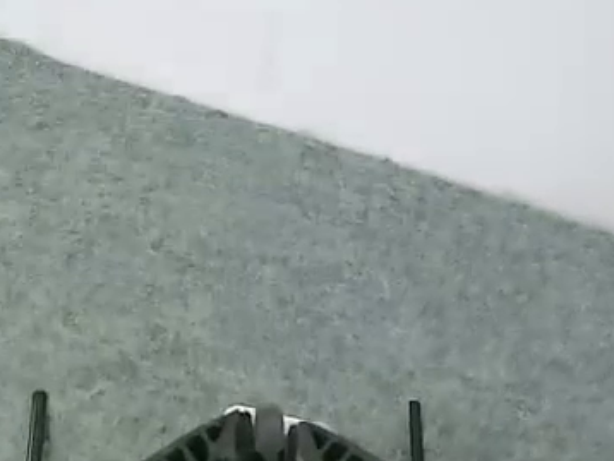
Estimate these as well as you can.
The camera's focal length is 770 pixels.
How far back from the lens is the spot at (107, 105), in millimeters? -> about 447 millimeters
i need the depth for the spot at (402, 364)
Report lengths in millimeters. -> about 354 millimeters
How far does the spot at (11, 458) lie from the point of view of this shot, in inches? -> about 12 inches
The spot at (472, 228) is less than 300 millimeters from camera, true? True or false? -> false
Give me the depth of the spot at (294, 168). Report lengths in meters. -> about 0.43 meters
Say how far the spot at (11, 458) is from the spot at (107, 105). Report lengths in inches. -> about 8 inches
